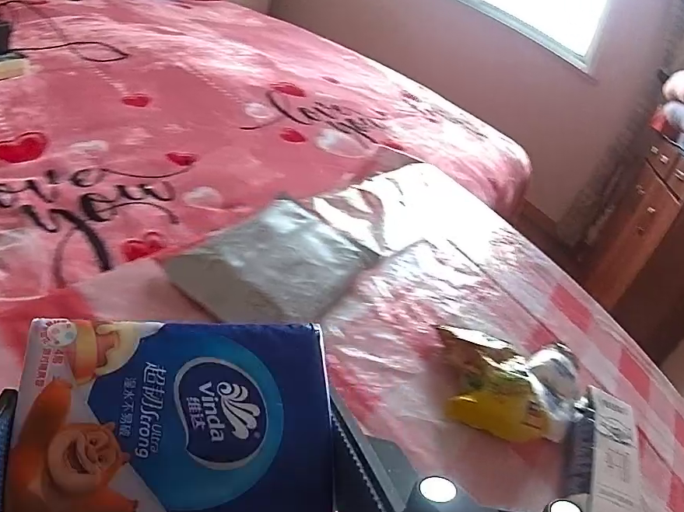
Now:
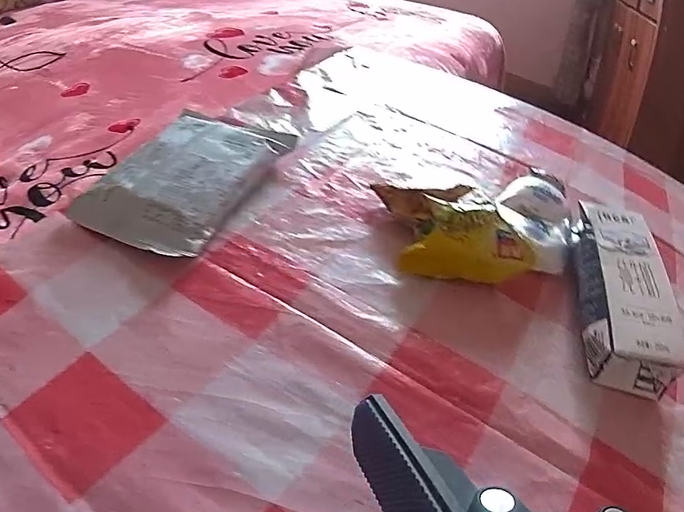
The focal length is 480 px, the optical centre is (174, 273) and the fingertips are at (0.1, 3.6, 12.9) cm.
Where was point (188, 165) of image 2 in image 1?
[290, 259]
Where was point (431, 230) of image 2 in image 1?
[480, 387]
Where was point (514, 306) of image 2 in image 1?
[520, 463]
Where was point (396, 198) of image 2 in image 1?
[455, 346]
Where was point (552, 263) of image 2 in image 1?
[557, 434]
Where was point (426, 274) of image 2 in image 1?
[465, 422]
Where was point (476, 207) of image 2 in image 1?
[517, 375]
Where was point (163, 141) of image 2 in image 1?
[265, 222]
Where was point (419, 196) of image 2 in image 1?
[475, 352]
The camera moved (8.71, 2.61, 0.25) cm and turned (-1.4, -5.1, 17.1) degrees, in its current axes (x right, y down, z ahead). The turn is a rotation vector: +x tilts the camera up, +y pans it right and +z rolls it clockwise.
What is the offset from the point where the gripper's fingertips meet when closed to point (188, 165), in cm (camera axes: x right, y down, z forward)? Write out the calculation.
Match in image 1: (290, 259)
Lens distortion: small
Without the rotation = (290, 259) rotated by (1.4, 5.1, -17.1) degrees = (325, 206)
Disparity in x = 325 - 188 = 137 px
Pixels from centre = 325 - 174 = 151 px
Depth = (focal length * move right - pixels from centre * move ahead) / disparity = (480 * 8.71 - 151 * 0.25) / 137 = (4180.8 - 37.75) / 137 = 4143.05 / 137 = 30.2 cm
Right of the camera ~ 0.9 cm
Down from the camera ~ -7.0 cm
Offset = (right, down, depth) - fingertips = (0.9, -7.0, 30.2) - (0.1, 3.6, 12.9) = (0.8, -10.6, 17.3) cm
Would closing now pinch that exact spot? no
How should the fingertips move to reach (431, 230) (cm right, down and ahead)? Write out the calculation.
Match in image 1: (480, 387)
Lens distortion: too large to triangulate
Estimated depth ~ 23.9 cm
Right of the camera ~ 14.3 cm
Down from the camera ~ -2.4 cm
Offset = (right, down, depth) - fingertips = (14.3, -2.4, 23.9) - (0.1, 3.6, 12.9) = (14.2, -6.0, 11.0) cm
Would closing now pinch that exact spot? no
